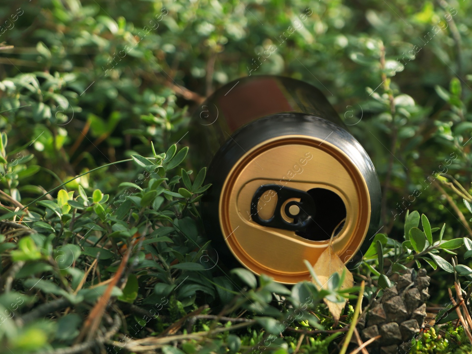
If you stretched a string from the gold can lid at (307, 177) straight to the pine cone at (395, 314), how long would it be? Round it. About 6 cm.
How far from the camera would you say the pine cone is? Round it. It's about 21 cm away.
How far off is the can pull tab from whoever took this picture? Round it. 22 cm.
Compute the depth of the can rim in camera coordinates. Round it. Its depth is about 22 cm.
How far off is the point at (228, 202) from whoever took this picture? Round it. 22 cm or so.
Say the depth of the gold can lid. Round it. 22 cm from the camera.
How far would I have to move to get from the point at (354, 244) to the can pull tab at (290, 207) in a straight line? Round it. Just about 3 cm.
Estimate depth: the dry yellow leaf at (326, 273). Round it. The dry yellow leaf at (326, 273) sits about 21 cm away.
